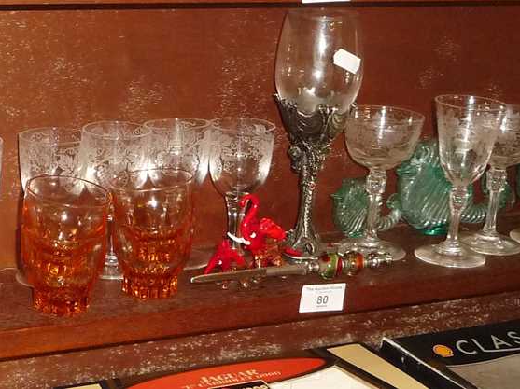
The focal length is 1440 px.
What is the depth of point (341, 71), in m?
1.222
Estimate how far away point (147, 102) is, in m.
1.249
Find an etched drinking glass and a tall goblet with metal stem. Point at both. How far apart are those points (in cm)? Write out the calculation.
Etched drinking glass: pixel (462, 167), depth ≈ 126.0 cm
Tall goblet with metal stem: pixel (315, 97), depth ≈ 123.5 cm
Difference in the image plane ≈ 14.5 cm
Depth difference = 126.0 - 123.5 = 2.5 cm
Total distance = sqrt(difference in the image plane^2 + depth difference^2) = sqrt(14.5^2 + 2.5^2) = 14.7 cm
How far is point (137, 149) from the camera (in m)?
1.191
